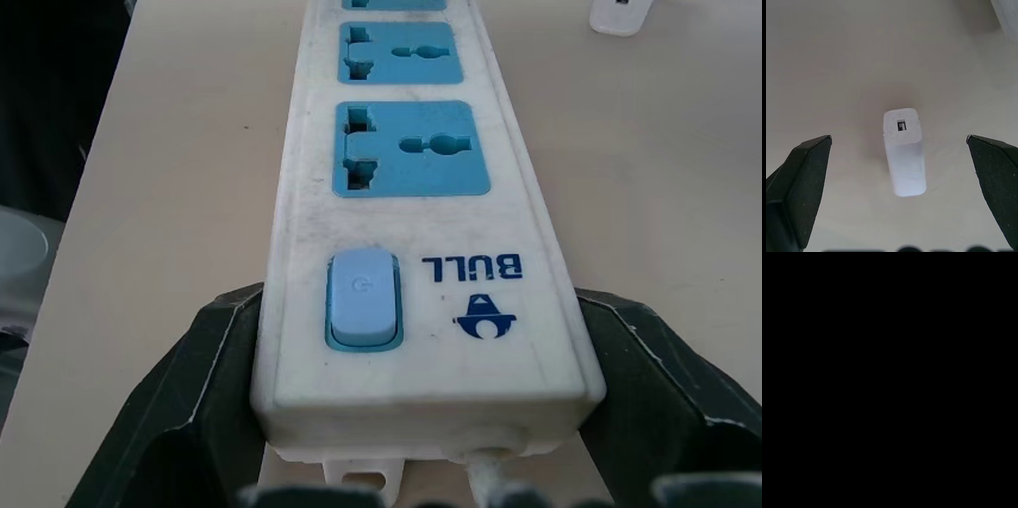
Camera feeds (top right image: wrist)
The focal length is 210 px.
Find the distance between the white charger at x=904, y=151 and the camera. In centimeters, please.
11.4 cm
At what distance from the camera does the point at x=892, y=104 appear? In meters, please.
0.126 m
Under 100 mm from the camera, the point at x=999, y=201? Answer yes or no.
Yes
